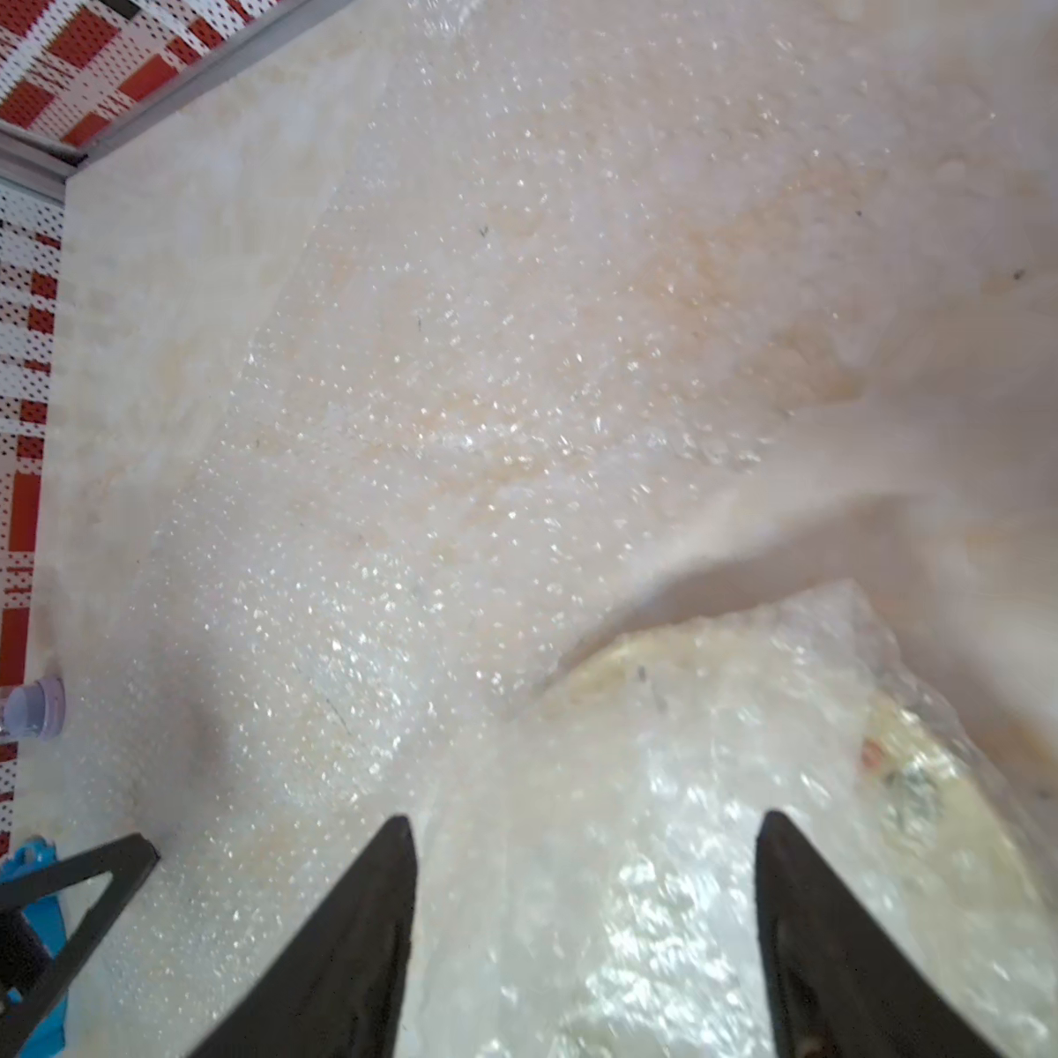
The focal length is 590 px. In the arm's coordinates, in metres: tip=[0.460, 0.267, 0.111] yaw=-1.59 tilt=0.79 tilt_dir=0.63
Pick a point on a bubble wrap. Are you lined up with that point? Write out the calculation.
Bubble wrap: pixel (532, 361)
Going straight down, the gripper lands at: (745, 745)
Error right in the image ≈ -0.076 m
Error up in the image ≈ 0.125 m
Image right, in the arm's axes = (cos(yaw), sin(yaw)) = (cos(-1.59), sin(-1.59)) = (-0.019, -1.000)
Image up, in the arm's axes = (-sin(yaw), cos(yaw)) = (1.000, -0.019)
Move = error right × image right + error up × image up = -0.076 × (-0.019, -1.000) + 0.125 × (1.000, -0.019) = (0.126, 0.074) m
Goal = tip + move = (0.460, 0.267) + (0.126, 0.074) = (0.586, 0.341) m
Distance to move = √(0.126² + 0.074²) = 0.146 m
Lined up (within 0.02 m)? 0.146 ≥ 0.02, so no
